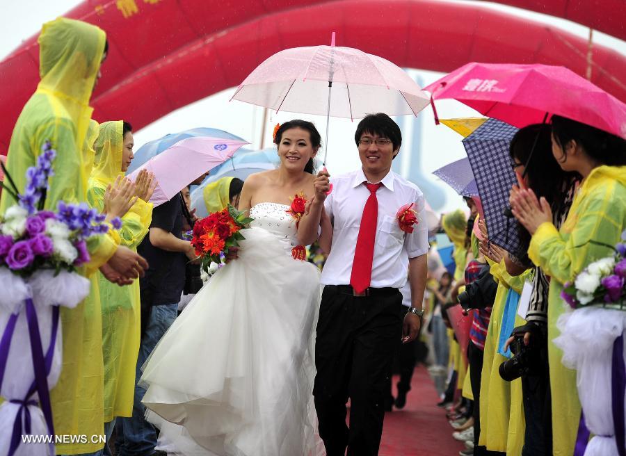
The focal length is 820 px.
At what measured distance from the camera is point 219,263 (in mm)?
5352

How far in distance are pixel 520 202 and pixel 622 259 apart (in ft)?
1.88

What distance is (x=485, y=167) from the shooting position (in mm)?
4152

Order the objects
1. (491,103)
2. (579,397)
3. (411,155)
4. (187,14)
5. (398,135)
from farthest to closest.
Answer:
(411,155), (187,14), (398,135), (491,103), (579,397)

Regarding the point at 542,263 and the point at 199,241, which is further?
the point at 199,241

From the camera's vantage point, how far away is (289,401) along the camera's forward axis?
4926 mm

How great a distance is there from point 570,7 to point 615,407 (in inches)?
239

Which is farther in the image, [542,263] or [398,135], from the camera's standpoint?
[398,135]

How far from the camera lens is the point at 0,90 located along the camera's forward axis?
8.38m

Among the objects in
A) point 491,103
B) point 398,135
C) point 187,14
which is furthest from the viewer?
point 187,14

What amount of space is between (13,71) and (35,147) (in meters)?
5.66

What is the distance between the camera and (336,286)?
15.6 ft

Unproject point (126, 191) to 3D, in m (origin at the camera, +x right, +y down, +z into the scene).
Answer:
(-0.89, -0.17, 3.93)

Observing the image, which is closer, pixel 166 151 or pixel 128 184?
pixel 128 184

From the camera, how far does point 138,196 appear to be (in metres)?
4.35

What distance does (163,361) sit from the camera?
4945mm

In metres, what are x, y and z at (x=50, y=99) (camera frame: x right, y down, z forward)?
(-1.05, -0.51, 3.30)

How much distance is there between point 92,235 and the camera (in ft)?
10.7

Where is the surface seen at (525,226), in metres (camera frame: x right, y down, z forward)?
(0.93, 0.00, 3.60)

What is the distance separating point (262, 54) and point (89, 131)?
19.9ft

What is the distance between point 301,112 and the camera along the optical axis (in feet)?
18.4

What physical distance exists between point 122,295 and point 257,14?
4.94 metres

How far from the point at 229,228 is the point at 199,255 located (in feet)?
0.90
